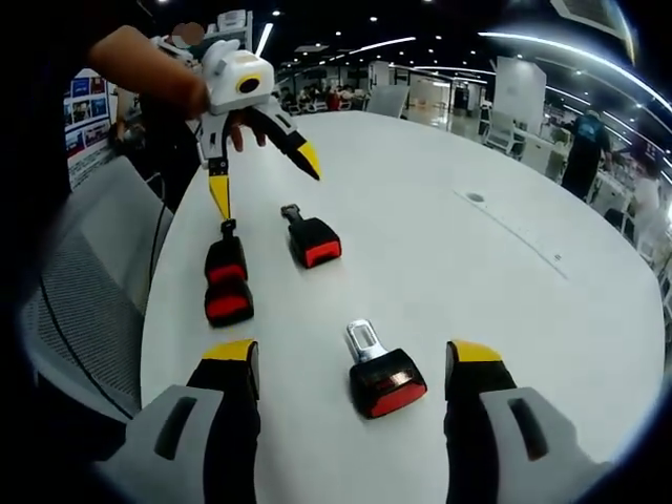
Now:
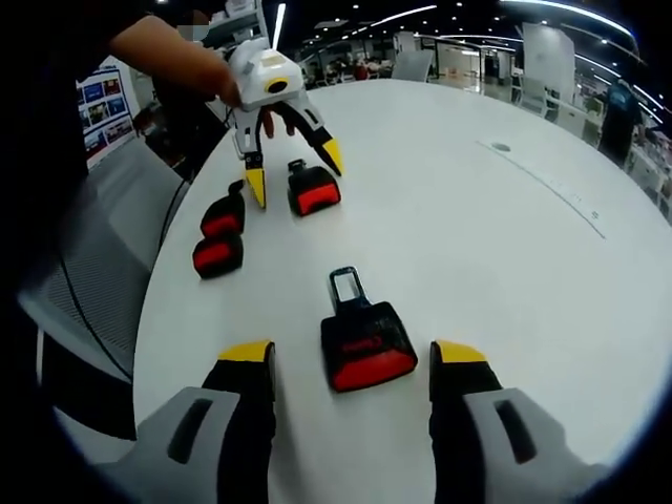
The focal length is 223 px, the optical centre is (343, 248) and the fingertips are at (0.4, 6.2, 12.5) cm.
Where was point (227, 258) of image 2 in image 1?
[241, 310]
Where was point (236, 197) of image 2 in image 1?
[233, 241]
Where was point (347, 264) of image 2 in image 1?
[358, 316]
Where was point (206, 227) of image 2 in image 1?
[211, 273]
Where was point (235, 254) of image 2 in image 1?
[248, 305]
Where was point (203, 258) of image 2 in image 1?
[216, 309]
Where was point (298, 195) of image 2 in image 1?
[305, 250]
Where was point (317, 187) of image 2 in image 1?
[322, 243]
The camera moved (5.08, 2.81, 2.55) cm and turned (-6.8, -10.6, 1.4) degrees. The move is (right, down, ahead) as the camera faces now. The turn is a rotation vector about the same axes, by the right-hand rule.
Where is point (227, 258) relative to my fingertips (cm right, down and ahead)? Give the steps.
In image 1: (241, 310)
Lens distortion: small
Corrected for the turn = (241, 310) rotated by (6.8, 10.6, -1.4) degrees = (290, 281)
Parallax in x = 290 − 227 = 63 px
Pixels from centre = 290 − 343 = -53 px
Depth = (focal length × move right − pixels from centre × move ahead) ÷ parallax = (223 × 5.08 − (-53) × 2.55) ÷ 63 = (1132.84 − (-135.15)) ÷ 63 = 1267.99 ÷ 63 = 20.1 cm
Right of the camera ≈ -11.6 cm
Down from the camera ≈ 1.0 cm
From the fingertips = (right, down, depth) − fingertips = (-11.6, 1.0, 20.1) − (0.4, 6.2, 12.5) = (-12.0, -5.2, 7.6) cm
Between the fingers? no
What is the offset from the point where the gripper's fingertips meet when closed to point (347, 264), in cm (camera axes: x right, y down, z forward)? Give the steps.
In image 1: (358, 316)
Lens distortion: small
Corrected for the turn = (358, 316) rotated by (6.8, 10.6, -1.4) degrees = (401, 289)
Parallax in x = 401 − 347 = 54 px
Pixels from centre = 401 − 343 = 58 px
Depth = (focal length × move right − pixels from centre × move ahead) ÷ parallax = (223 × 5.08 − 58 × 2.55) ÷ 54 = (1132.84 − 147.9) ÷ 54 = 984.94 ÷ 54 = 18.2 cm
Right of the camera = (x − centre x) × depth ÷ focal length = (347 − 343) × 18.2 ÷ 223 = 0.3 cm
Down from the camera = (y − centre y) × depth ÷ focal length = (264 − 248) × 18.2 ÷ 223 = 1.3 cm
From the fingertips = (right, down, depth) − fingertips = (0.3, 1.3, 18.2) − (0.4, 6.2, 12.5) = (-0.1, -4.9, 5.7) cm
Between the fingers? no
